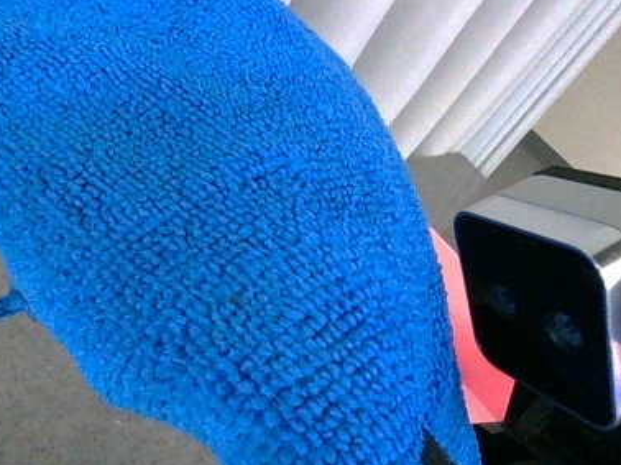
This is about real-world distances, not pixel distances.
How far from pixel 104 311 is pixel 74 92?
4.7 cm

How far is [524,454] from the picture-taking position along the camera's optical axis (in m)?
0.171

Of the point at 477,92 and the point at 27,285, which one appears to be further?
the point at 477,92

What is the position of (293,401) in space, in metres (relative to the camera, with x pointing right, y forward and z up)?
(-0.002, 0.072, -0.019)

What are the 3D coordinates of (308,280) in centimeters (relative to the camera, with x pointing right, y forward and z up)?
(0.0, 8.7, -0.6)

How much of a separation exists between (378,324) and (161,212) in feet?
0.117

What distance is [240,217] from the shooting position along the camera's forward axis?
9.7cm

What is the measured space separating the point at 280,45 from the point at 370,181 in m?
0.038

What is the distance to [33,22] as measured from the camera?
0.124 metres

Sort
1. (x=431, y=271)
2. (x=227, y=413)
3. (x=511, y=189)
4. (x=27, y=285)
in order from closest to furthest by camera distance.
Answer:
(x=227, y=413)
(x=27, y=285)
(x=431, y=271)
(x=511, y=189)

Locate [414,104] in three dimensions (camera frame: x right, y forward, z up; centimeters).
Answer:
(14.8, 96.0, 18.2)

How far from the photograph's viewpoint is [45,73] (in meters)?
0.116

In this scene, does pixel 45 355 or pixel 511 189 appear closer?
pixel 511 189

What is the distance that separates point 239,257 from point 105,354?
2.2 cm

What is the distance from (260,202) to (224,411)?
0.037 m

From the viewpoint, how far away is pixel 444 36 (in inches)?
31.17

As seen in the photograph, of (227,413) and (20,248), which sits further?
(20,248)

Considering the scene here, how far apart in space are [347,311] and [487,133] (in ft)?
3.749

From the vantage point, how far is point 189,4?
0.447ft

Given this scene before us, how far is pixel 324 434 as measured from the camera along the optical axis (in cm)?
7.0

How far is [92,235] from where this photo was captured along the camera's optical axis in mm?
93

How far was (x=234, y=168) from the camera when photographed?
107 mm

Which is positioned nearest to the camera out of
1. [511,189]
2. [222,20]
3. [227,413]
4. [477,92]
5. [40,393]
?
[227,413]
